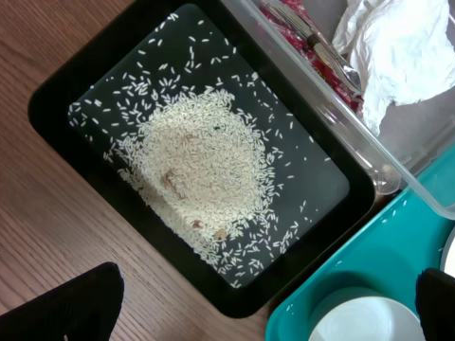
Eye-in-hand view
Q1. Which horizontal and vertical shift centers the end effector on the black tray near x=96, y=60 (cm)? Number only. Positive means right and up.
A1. (-15.7, 4.2)

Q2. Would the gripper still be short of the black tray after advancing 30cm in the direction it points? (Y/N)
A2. N

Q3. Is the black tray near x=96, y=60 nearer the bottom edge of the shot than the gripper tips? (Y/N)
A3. N

